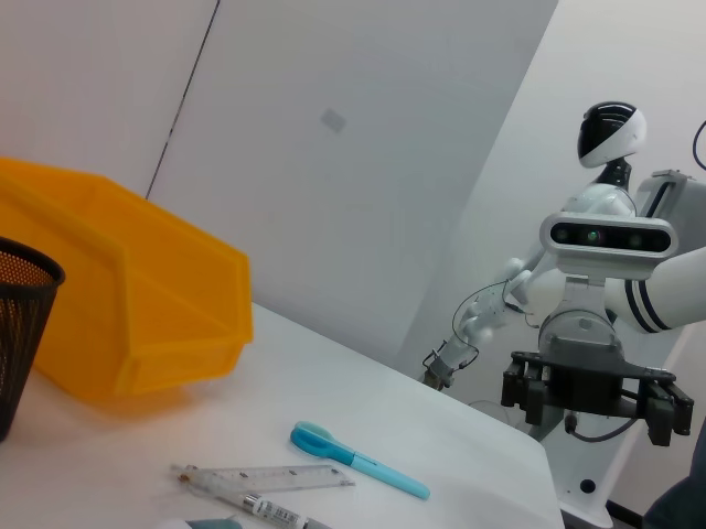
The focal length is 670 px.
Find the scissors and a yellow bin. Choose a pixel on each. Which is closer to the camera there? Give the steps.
Scissors: at (354, 456), depth ~ 55.5 cm
Yellow bin: at (131, 308), depth ~ 45.0 cm
Compare the depths: 45.0 < 55.5
Closer to the camera: yellow bin
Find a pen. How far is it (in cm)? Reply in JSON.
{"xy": [265, 509], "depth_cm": 43.0}
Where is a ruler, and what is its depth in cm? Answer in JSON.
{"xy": [269, 476], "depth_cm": 47.2}
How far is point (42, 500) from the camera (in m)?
0.367
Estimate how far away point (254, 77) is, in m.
0.885
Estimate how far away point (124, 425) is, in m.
0.475
